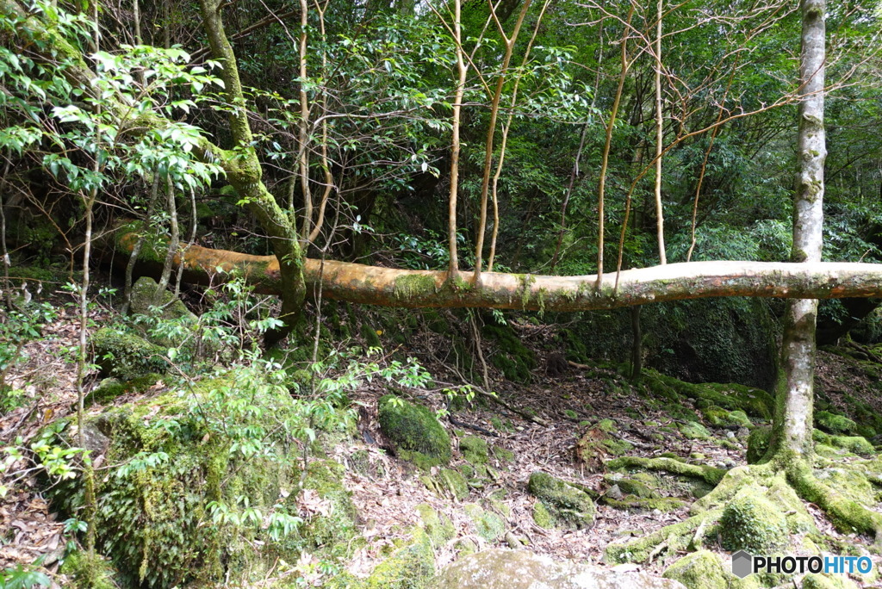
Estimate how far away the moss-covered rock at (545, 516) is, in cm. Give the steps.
Edge pixels: (534, 503), (553, 528)
True span ≈ 29.7 cm
Apparent span = √((553 − 534)² + (528 − 503)²) = 31 px
Focal length ≈ 500 px
Depth = focal length × true span / apparent span = 500 × 29.7 / 31 = 479.0 cm
